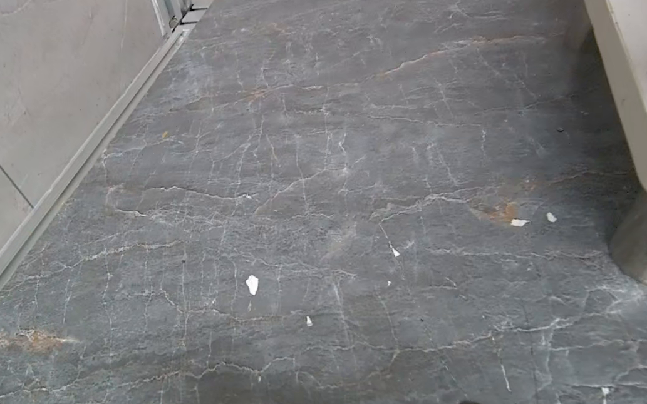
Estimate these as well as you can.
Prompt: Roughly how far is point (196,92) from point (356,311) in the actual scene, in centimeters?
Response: 21.5 cm

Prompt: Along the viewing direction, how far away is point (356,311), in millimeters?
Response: 196 mm

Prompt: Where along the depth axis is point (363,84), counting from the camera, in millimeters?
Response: 305 mm

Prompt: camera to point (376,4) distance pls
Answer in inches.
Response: 14.8 in

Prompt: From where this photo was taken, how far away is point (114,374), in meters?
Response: 0.181 m

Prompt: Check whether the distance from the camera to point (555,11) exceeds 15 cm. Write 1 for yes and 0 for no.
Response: 1

